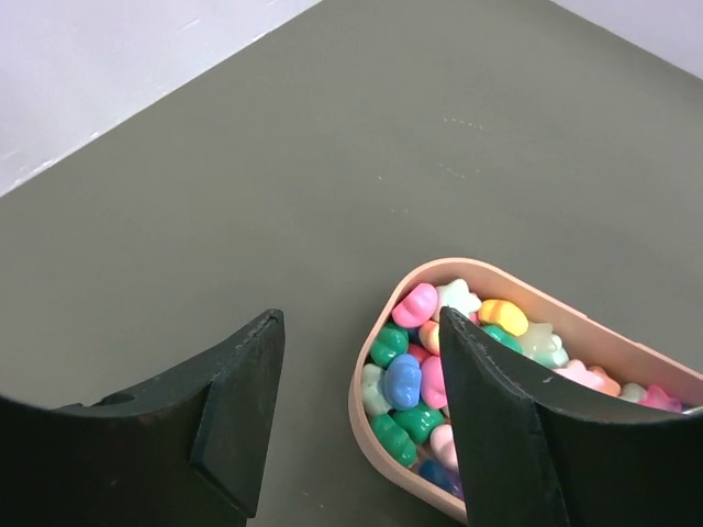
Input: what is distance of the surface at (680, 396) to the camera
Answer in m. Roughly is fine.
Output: 0.20
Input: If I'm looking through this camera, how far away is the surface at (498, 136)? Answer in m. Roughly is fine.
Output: 0.31
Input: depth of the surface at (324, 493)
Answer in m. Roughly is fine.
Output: 0.19
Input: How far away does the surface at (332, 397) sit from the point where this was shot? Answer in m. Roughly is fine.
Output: 0.21
